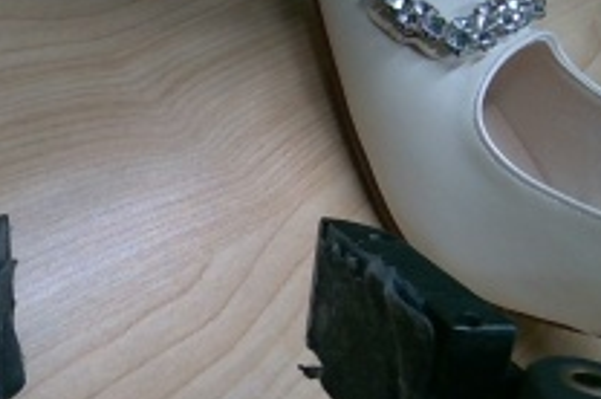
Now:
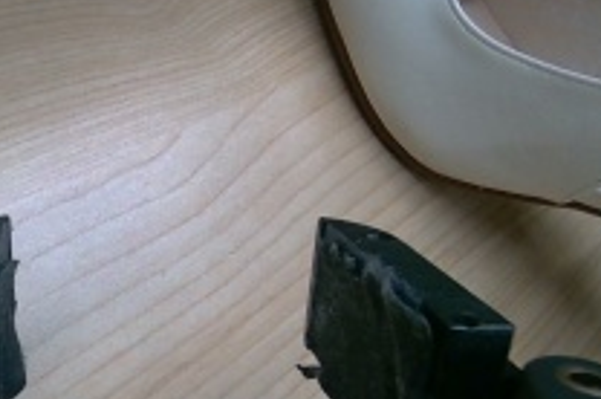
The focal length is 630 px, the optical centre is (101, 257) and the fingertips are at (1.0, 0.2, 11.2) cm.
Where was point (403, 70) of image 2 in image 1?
[429, 193]
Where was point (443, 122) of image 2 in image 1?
[469, 244]
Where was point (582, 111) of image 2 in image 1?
out of view
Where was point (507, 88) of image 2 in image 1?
[538, 222]
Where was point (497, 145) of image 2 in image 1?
[524, 271]
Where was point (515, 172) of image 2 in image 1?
[543, 299]
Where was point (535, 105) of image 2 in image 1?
[569, 242]
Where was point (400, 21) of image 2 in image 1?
[427, 146]
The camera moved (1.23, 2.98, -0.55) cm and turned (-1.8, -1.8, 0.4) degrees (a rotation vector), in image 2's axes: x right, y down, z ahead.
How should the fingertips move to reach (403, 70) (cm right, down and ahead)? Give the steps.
In image 1: (429, 193)
Lens distortion: small
Corrected for the turn = (429, 193) rotated by (1.8, 1.8, -0.4) degrees = (455, 169)
Parallax in y = 169 − 70 = 99 px
Pixels from centre = 169 − 257 = -88 px
Depth = (focal length × move down − pixels from centre × move ahead) / parallax = (630 × 2.98 − (-88) × (-0.55)) / 99 = (1877.4 − 48.4) / 99 = 1829 / 99 = 18.5 cm
Right of the camera = (x − centre x) × depth / focal length = (403 − 101) × 18.5 / 630 = 8.9 cm
Down from the camera = (y − centre y) × depth / focal length = (70 − 257) × 18.5 / 630 = -5.5 cm
Offset = (right, down, depth) − fingertips = (8.9, -5.5, 18.5) − (1.0, 0.2, 11.2) = (7.9, -5.7, 7.3) cm
Between the fingers? no
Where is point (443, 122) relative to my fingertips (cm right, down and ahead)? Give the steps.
In image 1: (469, 244)
Lens distortion: small
Corrected for the turn = (469, 244) rotated by (1.8, 1.8, -0.4) degrees = (496, 221)
Parallax in y = 221 − 122 = 99 px
Pixels from centre = 221 − 257 = -36 px
Depth = (focal length × move down − pixels from centre × move ahead) / parallax = (630 × 2.98 − (-36) × (-0.55)) / 99 = (1877.4 − 19.8) / 99 = 1857.6 / 99 = 18.8 cm
Right of the camera = (x − centre x) × depth / focal length = (443 − 101) × 18.8 / 630 = 10.2 cm
Down from the camera = (y − centre y) × depth / focal length = (122 − 257) × 18.8 / 630 = -4.0 cm
Offset = (right, down, depth) − fingertips = (10.2, -4.0, 18.8) − (1.0, 0.2, 11.2) = (9.2, -4.2, 7.6) cm
Between the fingers? no
